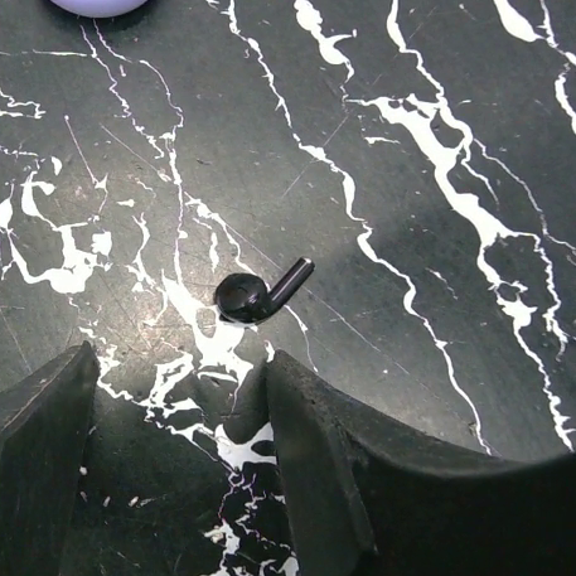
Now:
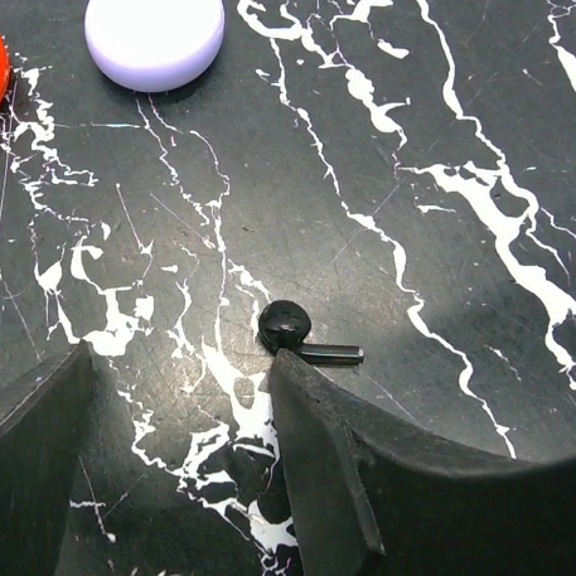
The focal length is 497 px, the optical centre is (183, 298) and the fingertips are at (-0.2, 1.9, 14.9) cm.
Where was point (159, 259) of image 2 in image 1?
[114, 193]
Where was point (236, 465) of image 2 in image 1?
[201, 392]
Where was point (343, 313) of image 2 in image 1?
[298, 242]
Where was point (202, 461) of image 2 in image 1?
[168, 391]
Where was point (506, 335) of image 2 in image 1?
[444, 258]
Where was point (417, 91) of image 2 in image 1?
[363, 23]
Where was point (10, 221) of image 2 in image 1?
out of view
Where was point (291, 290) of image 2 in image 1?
[247, 222]
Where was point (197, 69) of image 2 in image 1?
out of view
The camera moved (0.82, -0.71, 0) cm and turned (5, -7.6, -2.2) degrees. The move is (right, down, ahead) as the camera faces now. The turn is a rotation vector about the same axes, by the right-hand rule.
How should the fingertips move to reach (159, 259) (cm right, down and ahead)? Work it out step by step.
In image 1: (114, 193)
Lens distortion: small
Corrected for the turn = (114, 193) rotated by (-5, 7.6, 2.2) degrees = (184, 237)
Shift in x = 184 - 159 = 25 px
Pixels from centre = 184 - 183 = 1 px
Depth = (focal length * move right - pixels from centre * move ahead) / shift = (497 * 0.82 - 1 * 0) / 25 = (407.54 - 0) / 25 = 407.54 / 25 = 16.3 cm
Right of the camera = (x - centre x) * depth / focal length = (159 - 183) * 16.3 / 497 = -0.8 cm
Down from the camera = (y - centre y) * depth / focal length = (259 - 298) * 16.3 / 497 = -1.3 cm
Offset = (right, down, depth) - fingertips = (-0.8, -1.3, 16.3) - (-0.2, 1.9, 14.9) = (-0.6, -3.2, 1.4) cm
Between the fingers? no
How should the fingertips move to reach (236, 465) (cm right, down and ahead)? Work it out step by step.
In image 1: (201, 392)
Lens distortion: small
Corrected for the turn = (201, 392) rotated by (-5, 7.6, 2.2) degrees = (264, 441)
Shift in x = 264 - 236 = 28 px
Pixels from centre = 264 - 183 = 81 px
Depth = (focal length * move right - pixels from centre * move ahead) / shift = (497 * 0.82 - 81 * 0) / 28 = (407.54 - 0) / 28 = 407.54 / 28 = 14.6 cm
Right of the camera = (x - centre x) * depth / focal length = (236 - 183) * 14.6 / 497 = 1.6 cm
Down from the camera = (y - centre y) * depth / focal length = (465 - 298) * 14.6 / 497 = 4.9 cm
Offset = (right, down, depth) - fingertips = (1.6, 4.9, 14.6) - (-0.2, 1.9, 14.9) = (1.8, 3.0, -0.3) cm
Between the fingers? maybe
